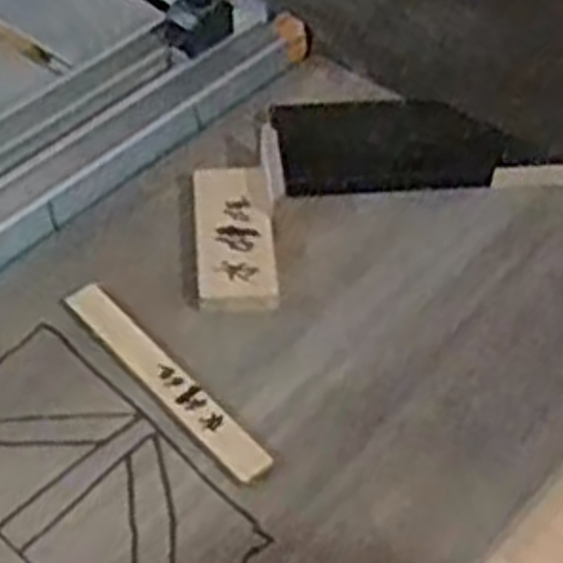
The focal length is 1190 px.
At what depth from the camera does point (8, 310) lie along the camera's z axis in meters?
0.756

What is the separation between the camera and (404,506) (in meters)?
0.676

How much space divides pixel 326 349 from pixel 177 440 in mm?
110

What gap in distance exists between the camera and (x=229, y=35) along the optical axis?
90.6cm

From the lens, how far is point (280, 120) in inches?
34.33

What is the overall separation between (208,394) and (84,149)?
9.08 inches

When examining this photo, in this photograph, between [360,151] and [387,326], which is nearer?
[387,326]

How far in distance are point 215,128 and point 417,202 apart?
161 mm

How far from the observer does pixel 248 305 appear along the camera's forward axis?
76.0 centimetres

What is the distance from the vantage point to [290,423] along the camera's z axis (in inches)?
27.57

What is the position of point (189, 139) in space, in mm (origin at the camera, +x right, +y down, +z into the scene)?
(-69, -105, 876)

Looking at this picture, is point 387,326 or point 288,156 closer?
point 387,326

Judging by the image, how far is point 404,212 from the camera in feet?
2.732

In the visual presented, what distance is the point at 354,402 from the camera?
71.1 centimetres

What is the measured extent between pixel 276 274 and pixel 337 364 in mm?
82

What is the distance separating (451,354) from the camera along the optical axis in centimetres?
74.2

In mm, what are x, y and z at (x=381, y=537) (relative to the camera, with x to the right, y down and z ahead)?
(54, 139, 664)

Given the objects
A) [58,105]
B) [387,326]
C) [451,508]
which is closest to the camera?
[451,508]

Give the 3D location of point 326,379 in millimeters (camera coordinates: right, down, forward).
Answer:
(26, 59, 722)

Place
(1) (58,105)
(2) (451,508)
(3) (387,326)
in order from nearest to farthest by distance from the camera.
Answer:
(2) (451,508)
(3) (387,326)
(1) (58,105)

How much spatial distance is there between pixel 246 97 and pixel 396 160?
0.414 feet

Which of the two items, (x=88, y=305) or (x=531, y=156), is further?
(x=531, y=156)

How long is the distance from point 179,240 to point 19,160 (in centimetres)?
13.4
